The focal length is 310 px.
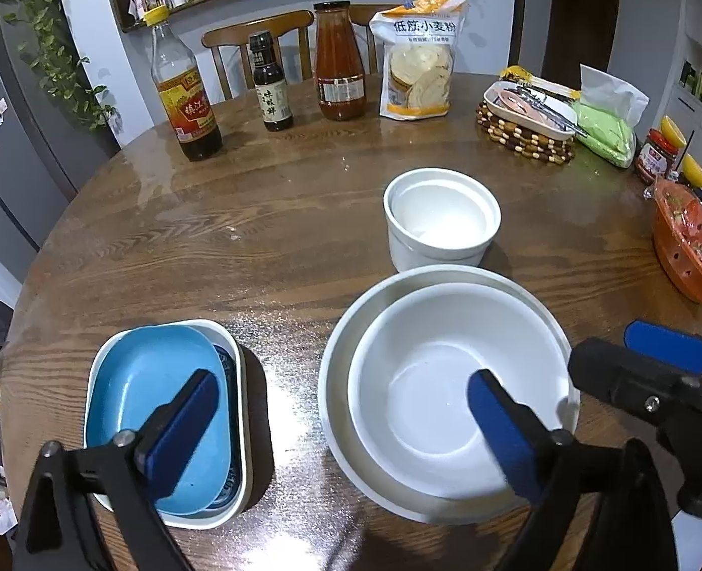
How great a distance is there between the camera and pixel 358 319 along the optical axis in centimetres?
16.4

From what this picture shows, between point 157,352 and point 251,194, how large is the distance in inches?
7.90

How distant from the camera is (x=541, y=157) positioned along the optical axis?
33.4 cm

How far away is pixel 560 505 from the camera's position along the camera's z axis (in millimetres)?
42

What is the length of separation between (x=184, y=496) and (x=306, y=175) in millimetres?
327

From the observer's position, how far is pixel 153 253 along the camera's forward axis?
0.29 metres

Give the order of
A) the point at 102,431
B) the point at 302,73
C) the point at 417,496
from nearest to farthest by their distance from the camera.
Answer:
the point at 417,496 < the point at 102,431 < the point at 302,73

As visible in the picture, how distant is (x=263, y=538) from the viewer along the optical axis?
14.0 cm

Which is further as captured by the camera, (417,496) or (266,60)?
(266,60)

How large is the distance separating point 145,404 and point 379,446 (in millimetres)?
176

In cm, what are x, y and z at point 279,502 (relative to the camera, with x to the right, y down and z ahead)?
(-4.4, 13.6, 15.5)

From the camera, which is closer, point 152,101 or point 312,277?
point 312,277

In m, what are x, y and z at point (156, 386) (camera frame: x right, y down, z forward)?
(-0.145, 0.076, 0.190)

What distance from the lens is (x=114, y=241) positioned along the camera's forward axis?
309mm

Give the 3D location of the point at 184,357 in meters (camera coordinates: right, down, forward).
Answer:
(-0.119, 0.051, 0.194)

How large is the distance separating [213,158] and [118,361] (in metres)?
0.31

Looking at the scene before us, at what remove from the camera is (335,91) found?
1.194 feet

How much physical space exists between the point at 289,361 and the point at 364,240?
0.405ft

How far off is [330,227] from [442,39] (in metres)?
0.32

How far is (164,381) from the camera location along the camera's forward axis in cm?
19.2

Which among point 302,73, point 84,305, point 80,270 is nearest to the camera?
point 84,305

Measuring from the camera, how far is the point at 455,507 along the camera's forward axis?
104mm

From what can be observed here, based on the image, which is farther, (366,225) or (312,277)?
(366,225)
